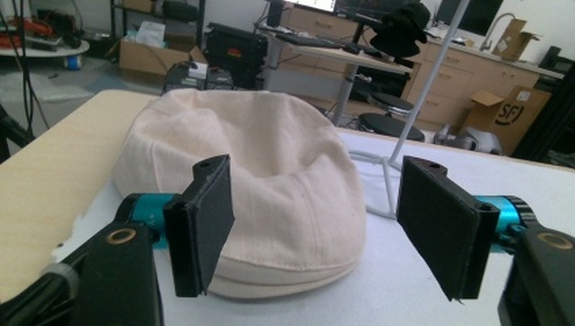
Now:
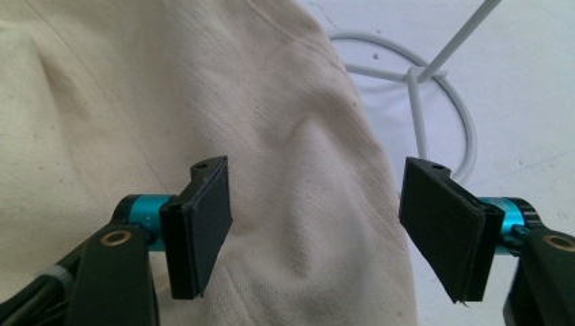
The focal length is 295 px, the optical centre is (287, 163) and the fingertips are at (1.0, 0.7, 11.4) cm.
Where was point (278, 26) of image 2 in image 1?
[313, 122]
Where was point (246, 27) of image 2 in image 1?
[300, 120]
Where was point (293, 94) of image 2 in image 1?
[316, 144]
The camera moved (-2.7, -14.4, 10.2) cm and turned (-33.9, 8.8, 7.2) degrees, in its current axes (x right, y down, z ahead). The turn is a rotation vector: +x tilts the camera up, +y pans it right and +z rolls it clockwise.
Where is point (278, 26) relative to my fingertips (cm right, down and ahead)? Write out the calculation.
In image 1: (313, 122)
Lens distortion: small
With the camera's turn undone = (313, 122) rotated by (33.9, -8.8, -7.2) degrees = (246, -102)
Parallax in y = -102 - 26 = -128 px
Pixels from centre = -102 - 163 = -265 px
Depth = (focal length * move down - pixels from centre * move ahead) / parallax = (295 * (-14.4) - (-265) * 10.2) / (-128) = (-4248 - (-2703)) / (-128) = -1545 / (-128) = 12.1 cm
Right of the camera = (x - centre x) * depth / focal length = (278 - 287) * 12.1 / 295 = -0.4 cm
Down from the camera = (y - centre y) * depth / focal length = (26 - 163) * 12.1 / 295 = -5.6 cm
From the fingertips = (right, down, depth) - fingertips = (-0.4, -5.6, 12.1) - (1.0, 0.7, 11.4) = (-1.4, -6.3, 0.7) cm
Would closing now pinch that exact spot? no
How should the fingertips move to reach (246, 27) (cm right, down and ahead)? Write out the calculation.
In image 1: (300, 120)
Lens distortion: small
With the camera's turn undone = (300, 120) rotated by (33.9, -8.8, -7.2) degrees = (228, -104)
Parallax in y = -104 - 27 = -131 px
Pixels from centre = -104 - 163 = -267 px
Depth = (focal length * move down - pixels from centre * move ahead) / parallax = (295 * (-14.4) - (-267) * 10.2) / (-131) = (-4248 - (-2723.4)) / (-131) = -1524.6 / (-131) = 11.6 cm
Right of the camera = (x - centre x) * depth / focal length = (246 - 287) * 11.6 / 295 = -1.6 cm
Down from the camera = (y - centre y) * depth / focal length = (27 - 163) * 11.6 / 295 = -5.3 cm
From the fingertips = (right, down, depth) - fingertips = (-1.6, -5.3, 11.6) - (1.0, 0.7, 11.4) = (-2.6, -6.0, 0.2) cm
Would closing now pinch that exact spot? no
